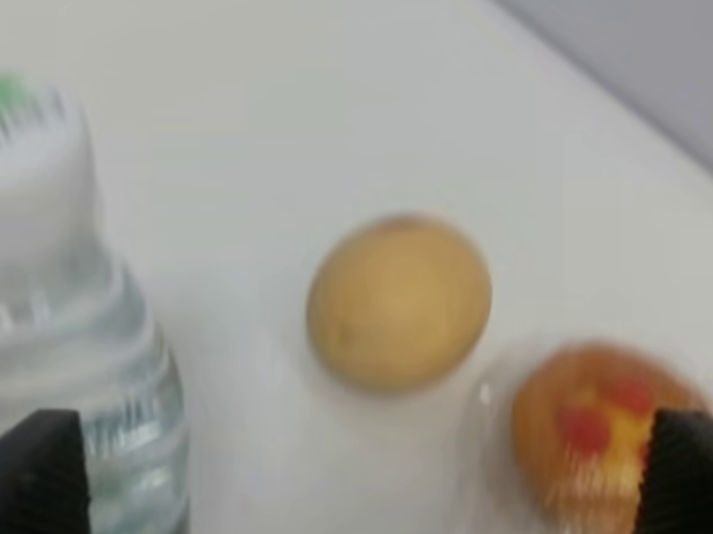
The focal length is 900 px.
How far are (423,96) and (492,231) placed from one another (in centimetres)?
10.9

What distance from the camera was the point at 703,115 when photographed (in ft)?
1.468

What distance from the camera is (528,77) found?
50.9 centimetres

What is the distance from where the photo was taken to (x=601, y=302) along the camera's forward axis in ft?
1.256

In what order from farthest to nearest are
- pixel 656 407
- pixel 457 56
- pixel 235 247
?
pixel 457 56 → pixel 235 247 → pixel 656 407

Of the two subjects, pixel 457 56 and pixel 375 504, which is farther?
pixel 457 56

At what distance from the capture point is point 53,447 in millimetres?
106

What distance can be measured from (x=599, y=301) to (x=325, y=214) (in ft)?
0.408

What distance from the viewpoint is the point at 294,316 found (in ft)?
1.175

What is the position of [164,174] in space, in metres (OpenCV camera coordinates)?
(-0.089, -0.043, 0.414)

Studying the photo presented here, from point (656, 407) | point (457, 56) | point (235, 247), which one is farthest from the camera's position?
point (457, 56)

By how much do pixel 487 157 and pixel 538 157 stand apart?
0.086 ft

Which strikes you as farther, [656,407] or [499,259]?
[499,259]

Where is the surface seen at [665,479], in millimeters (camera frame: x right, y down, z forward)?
(38, 26, 113)

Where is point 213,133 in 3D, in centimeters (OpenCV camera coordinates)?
(-7.0, -6.5, 44.0)

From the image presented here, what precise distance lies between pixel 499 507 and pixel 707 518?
0.688ft

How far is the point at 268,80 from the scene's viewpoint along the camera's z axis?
1.571ft

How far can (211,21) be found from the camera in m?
0.517

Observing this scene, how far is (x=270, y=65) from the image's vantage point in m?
0.490

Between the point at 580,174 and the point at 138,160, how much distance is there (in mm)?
214

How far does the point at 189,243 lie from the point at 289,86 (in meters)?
0.133

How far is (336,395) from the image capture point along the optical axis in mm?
332

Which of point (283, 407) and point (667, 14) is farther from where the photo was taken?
point (667, 14)
